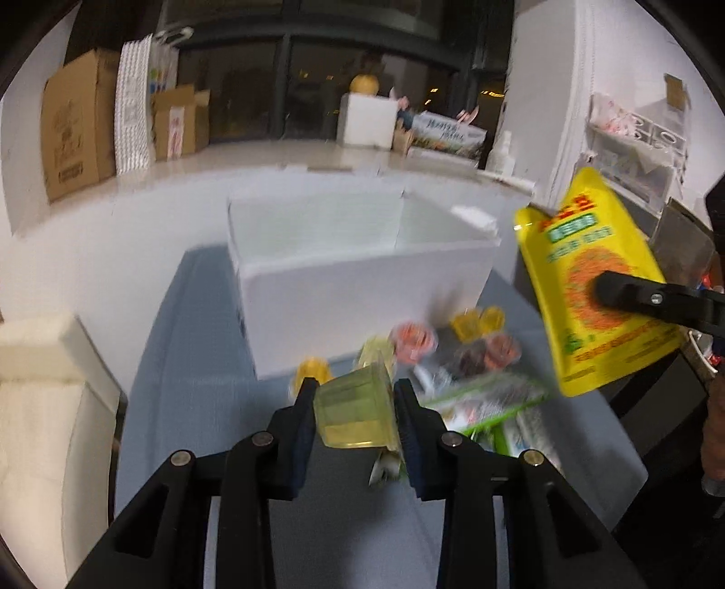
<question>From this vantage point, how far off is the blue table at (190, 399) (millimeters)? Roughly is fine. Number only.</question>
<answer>218</answer>
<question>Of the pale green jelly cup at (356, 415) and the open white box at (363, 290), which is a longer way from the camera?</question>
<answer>open white box</answer>
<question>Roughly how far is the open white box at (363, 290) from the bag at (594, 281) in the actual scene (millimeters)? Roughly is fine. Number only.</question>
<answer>177</answer>
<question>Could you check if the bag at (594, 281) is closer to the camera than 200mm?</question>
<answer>Yes</answer>
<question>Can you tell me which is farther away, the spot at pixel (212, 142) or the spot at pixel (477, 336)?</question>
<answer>spot at pixel (212, 142)</answer>
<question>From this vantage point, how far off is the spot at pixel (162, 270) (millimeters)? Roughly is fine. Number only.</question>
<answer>460</answer>
